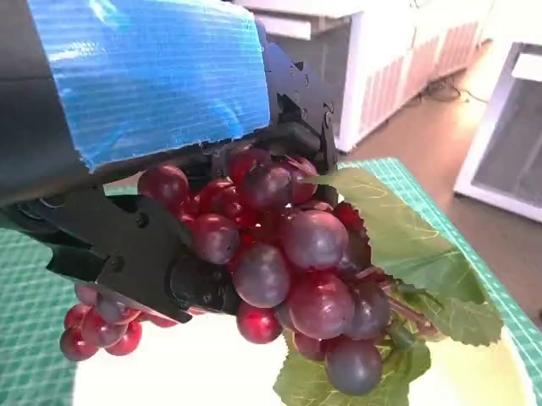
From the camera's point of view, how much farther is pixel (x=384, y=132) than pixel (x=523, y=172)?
Taking pixel (x=523, y=172) as the reference, pixel (x=384, y=132) is farther away by 0.70 m.

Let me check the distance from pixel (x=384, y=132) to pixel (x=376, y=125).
Pixel (x=376, y=125) lies at a distance from pixel (x=384, y=132) of about 0.07 m.

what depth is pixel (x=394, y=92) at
Pixel (x=394, y=92) appears at a camera distance of 2.05 m.

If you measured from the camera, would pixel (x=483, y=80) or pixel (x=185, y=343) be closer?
From the camera's viewpoint, the closer of pixel (x=483, y=80) and pixel (x=185, y=343) is pixel (x=185, y=343).

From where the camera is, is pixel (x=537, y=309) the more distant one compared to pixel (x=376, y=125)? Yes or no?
no

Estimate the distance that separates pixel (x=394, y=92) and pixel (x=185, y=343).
A straight line from pixel (x=394, y=92) to pixel (x=185, y=343) would be 2.15 m long.

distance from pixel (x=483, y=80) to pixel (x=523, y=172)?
A straight line from pixel (x=483, y=80) to pixel (x=523, y=172) would be 1.78 m long.

